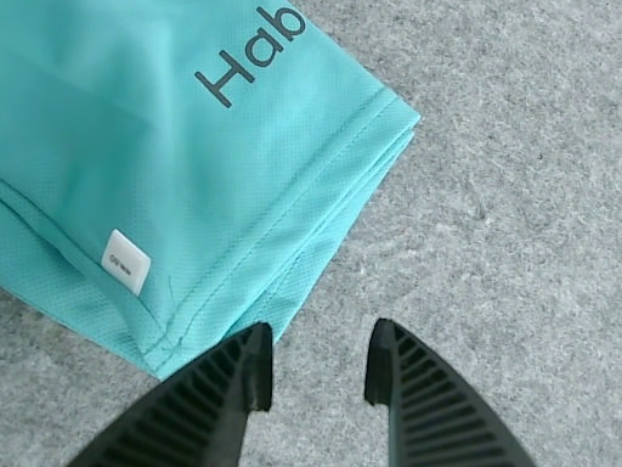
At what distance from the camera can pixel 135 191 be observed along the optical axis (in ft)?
0.60

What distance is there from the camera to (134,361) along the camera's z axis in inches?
7.36

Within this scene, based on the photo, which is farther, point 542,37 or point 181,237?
point 542,37

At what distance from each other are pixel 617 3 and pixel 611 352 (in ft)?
0.61

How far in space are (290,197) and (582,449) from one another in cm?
16.7

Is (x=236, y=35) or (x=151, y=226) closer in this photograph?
(x=151, y=226)

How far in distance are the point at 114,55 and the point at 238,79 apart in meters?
0.04

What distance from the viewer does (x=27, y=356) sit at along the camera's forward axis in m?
0.18

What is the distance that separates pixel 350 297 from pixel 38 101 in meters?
0.13

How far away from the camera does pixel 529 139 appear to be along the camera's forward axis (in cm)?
26.0

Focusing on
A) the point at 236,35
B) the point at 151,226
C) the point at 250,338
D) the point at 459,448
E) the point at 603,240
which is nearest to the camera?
the point at 459,448

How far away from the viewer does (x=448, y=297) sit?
232 mm

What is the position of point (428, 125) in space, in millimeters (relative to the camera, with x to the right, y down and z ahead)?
(53, -48, 246)

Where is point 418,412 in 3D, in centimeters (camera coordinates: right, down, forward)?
(1.9, 3.2, 9.8)

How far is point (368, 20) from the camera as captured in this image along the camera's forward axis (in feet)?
0.82

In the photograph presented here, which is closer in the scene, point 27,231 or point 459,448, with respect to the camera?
point 459,448

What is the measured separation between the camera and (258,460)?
199 millimetres

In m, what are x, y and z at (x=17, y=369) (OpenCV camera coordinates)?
(-0.096, 0.044, 0.184)

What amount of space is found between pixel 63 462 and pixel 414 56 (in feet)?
0.70

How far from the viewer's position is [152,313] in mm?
177

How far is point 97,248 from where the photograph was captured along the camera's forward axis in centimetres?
17.9

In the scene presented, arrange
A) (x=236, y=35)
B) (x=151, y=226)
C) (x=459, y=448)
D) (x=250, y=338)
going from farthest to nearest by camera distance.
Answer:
(x=236, y=35) → (x=151, y=226) → (x=250, y=338) → (x=459, y=448)

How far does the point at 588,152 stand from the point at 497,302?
3.70 inches
